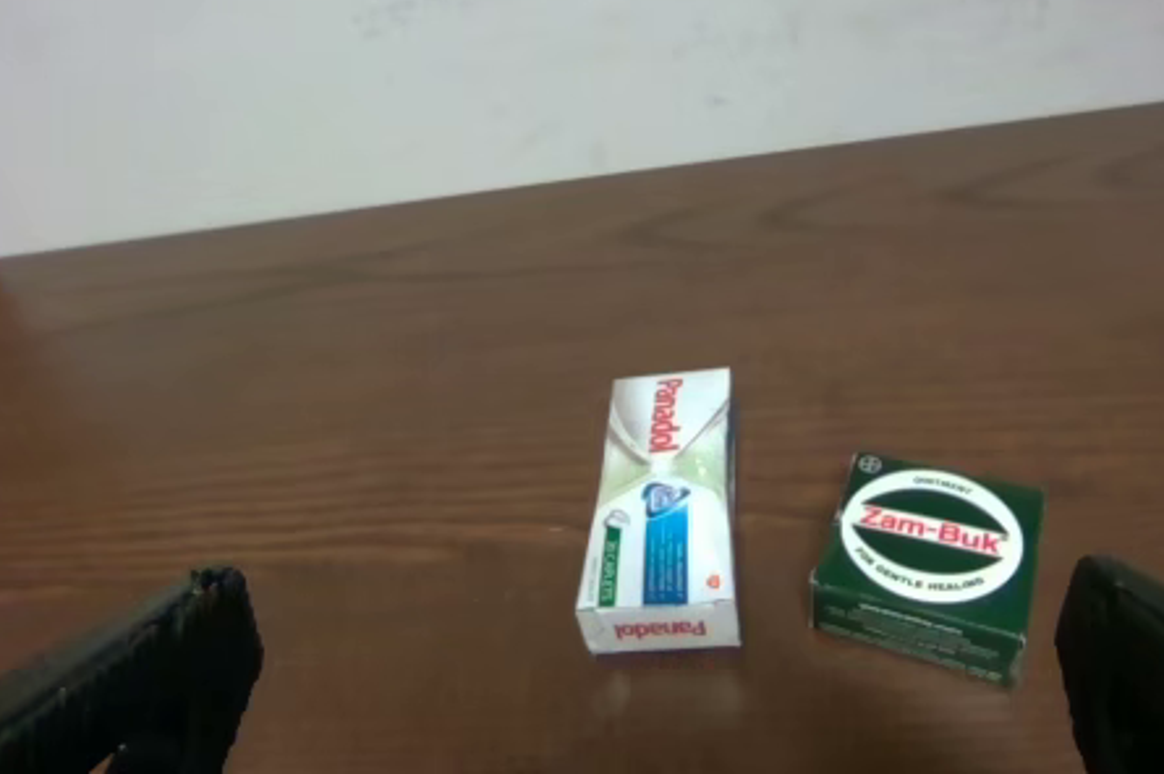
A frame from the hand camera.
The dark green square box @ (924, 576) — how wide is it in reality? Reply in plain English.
Around 2.4 inches, I'd say.
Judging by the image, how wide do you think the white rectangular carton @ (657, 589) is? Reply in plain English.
About 1.9 inches across.
